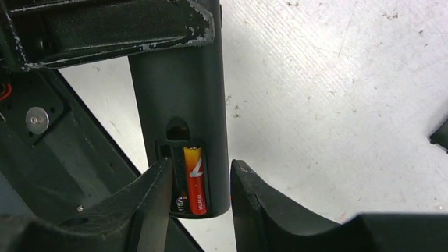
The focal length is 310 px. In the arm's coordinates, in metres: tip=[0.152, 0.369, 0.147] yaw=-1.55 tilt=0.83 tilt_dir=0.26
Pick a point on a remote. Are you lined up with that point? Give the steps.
Remote: at (180, 58)
Spot straight below the gripper: (203, 162)
Error right in the image ≈ -0.007 m
Error up in the image ≈ 0.051 m
Image right, in the arm's axes = (cos(yaw), sin(yaw)) = (cos(-1.55), sin(-1.55)) = (0.021, -1.000)
Image up, in the arm's axes = (-sin(yaw), cos(yaw)) = (1.000, 0.021)
Move = error right * image right + error up * image up = -0.007 * (0.021, -1.000) + 0.051 * (1.000, 0.021) = (0.051, 0.008) m
Target = tip + move = (0.152, 0.369) + (0.051, 0.008) = (0.203, 0.377) m
Length of the move = sqrt(0.051^2 + 0.008^2) = 0.052 m
Lined up (within 0.02 m)? 0.052 >= 0.02, so no
